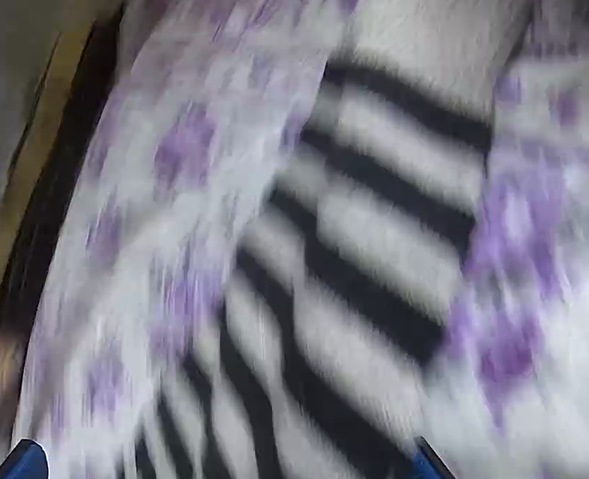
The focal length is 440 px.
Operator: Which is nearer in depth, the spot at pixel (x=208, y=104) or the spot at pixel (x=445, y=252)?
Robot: The spot at pixel (x=445, y=252)
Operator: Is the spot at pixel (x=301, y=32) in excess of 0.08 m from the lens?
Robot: Yes
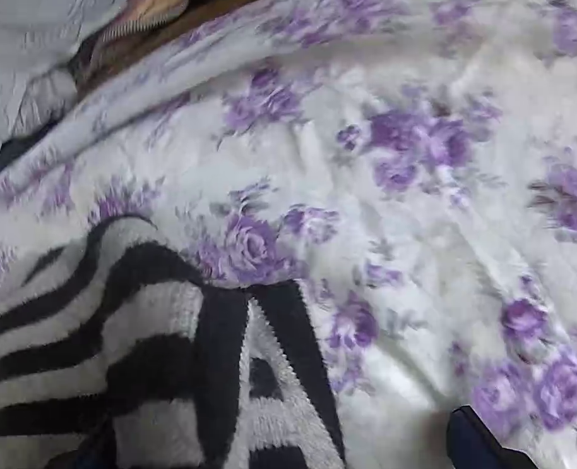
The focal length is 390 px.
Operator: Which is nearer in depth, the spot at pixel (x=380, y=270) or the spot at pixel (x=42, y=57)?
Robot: The spot at pixel (x=380, y=270)
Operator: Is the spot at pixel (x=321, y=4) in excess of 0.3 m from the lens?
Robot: No
